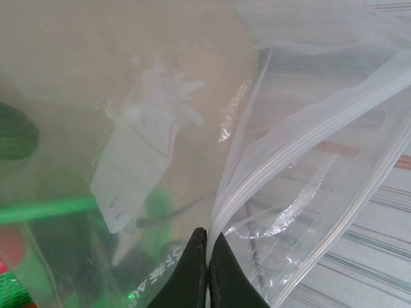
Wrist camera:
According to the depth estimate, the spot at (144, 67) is 42.3 cm from the camera.
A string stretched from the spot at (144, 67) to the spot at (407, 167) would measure 68.2 cm.
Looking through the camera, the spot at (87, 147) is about 36.4 cm away.
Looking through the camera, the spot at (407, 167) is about 63.2 cm away.
